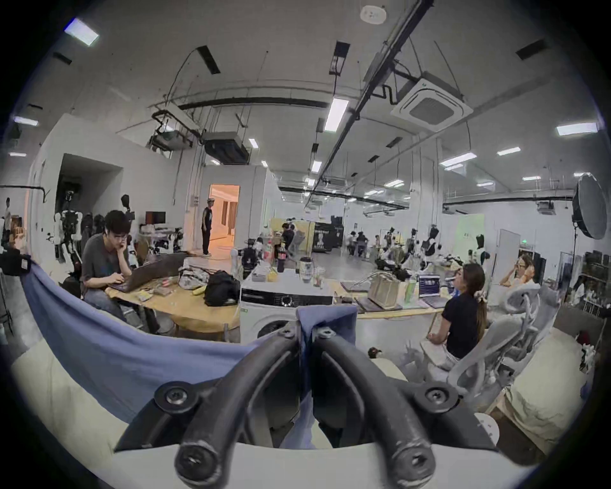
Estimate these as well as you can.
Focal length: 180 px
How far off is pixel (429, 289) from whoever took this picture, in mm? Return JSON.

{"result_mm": 1372}

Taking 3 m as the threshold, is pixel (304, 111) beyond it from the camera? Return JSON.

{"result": true}

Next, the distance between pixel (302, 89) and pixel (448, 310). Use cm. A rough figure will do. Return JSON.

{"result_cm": 421}

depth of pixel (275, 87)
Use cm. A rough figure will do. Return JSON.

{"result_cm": 279}

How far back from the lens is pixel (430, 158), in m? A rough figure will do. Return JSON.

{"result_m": 5.00}

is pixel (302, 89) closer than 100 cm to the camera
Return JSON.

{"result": false}

